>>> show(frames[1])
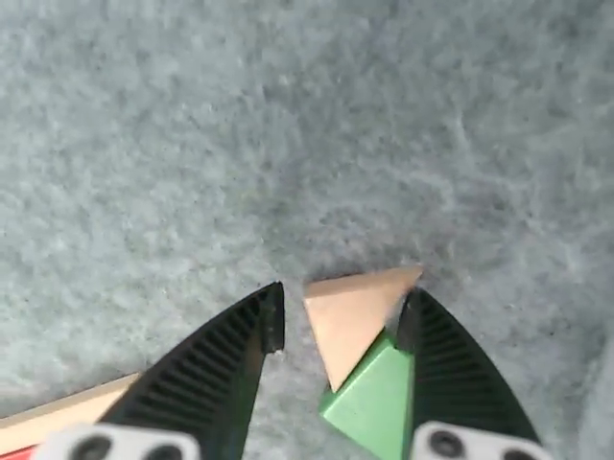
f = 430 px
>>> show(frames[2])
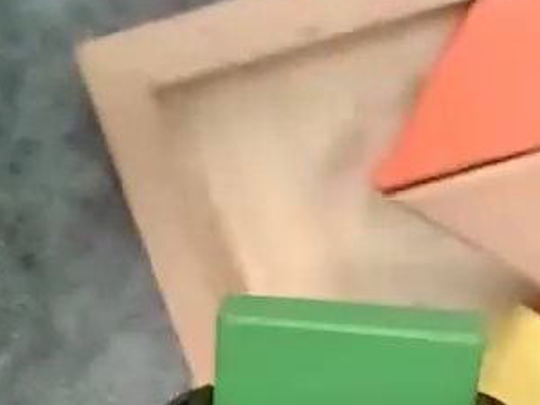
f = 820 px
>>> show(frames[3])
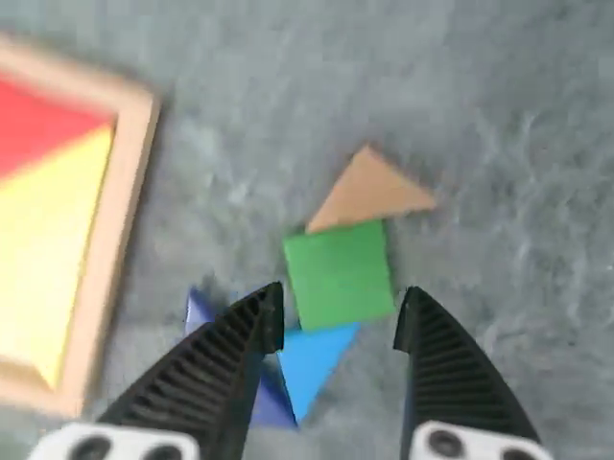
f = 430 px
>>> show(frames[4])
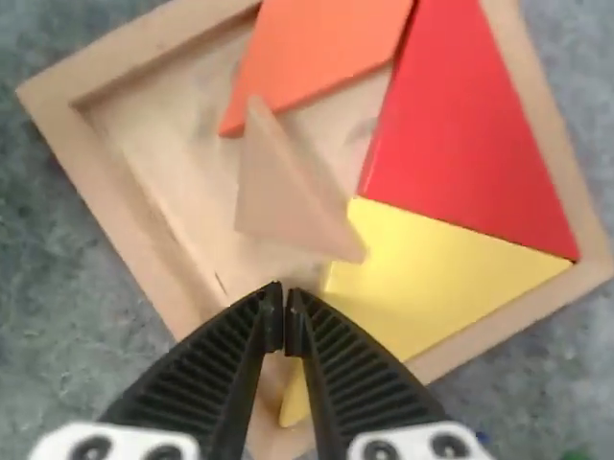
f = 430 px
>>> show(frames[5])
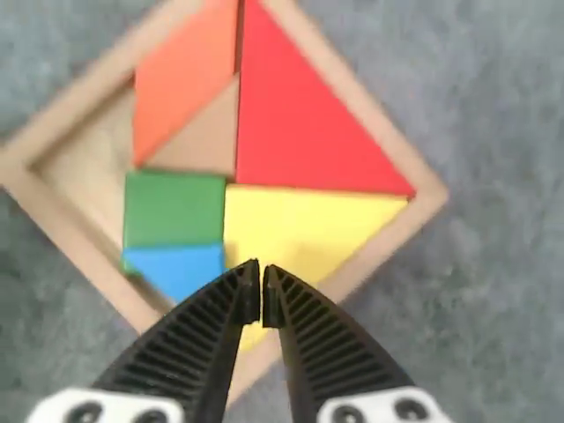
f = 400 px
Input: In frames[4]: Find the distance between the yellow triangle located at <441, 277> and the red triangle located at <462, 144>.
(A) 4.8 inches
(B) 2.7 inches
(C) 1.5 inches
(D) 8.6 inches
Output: C
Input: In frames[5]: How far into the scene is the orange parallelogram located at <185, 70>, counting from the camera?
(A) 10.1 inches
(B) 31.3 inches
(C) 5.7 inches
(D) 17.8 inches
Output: C
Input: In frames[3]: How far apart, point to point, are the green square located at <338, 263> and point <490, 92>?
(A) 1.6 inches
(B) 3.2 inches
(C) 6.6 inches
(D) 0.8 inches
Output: B
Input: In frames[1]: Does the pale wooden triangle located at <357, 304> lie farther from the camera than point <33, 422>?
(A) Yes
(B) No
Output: B
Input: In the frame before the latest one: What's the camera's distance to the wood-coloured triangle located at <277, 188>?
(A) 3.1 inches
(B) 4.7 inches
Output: B
